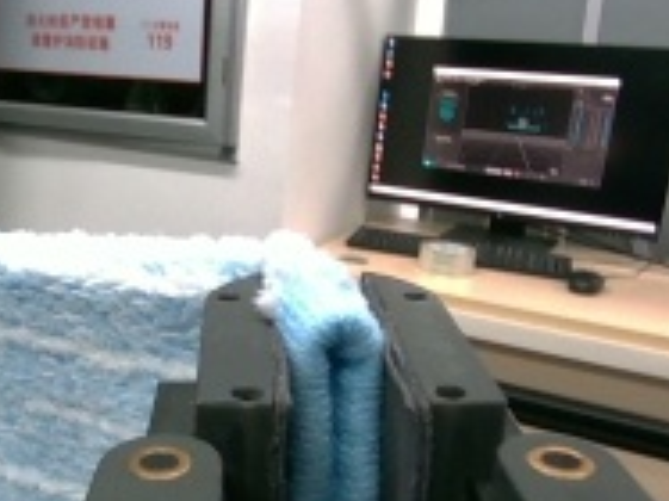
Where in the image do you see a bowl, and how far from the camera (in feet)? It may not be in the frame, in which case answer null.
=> null
Please verify whether the lens is less than 3 feet from the point at (431, 109). Reply YES or NO.
=> NO
Would you say the monitor screens seen at (531, 112) lies more than 13 feet from where the camera is? Reply YES or NO. It may not be in the frame, in which case answer null.
=> NO
